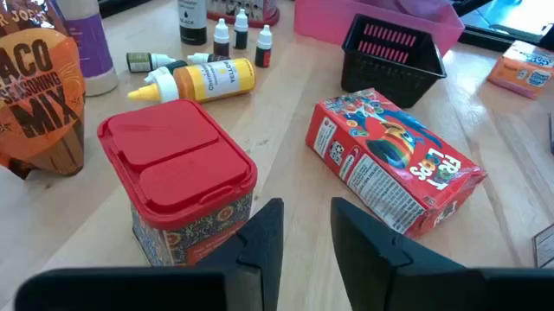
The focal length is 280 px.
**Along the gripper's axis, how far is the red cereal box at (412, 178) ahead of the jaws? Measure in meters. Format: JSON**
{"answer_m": 0.074}

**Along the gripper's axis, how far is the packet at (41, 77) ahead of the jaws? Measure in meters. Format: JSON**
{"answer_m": 0.070}

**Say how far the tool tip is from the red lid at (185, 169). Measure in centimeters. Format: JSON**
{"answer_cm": 5.0}

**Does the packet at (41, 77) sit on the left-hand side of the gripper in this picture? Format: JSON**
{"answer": true}

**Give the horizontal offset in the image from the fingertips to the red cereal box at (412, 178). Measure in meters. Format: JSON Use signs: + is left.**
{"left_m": -0.078}

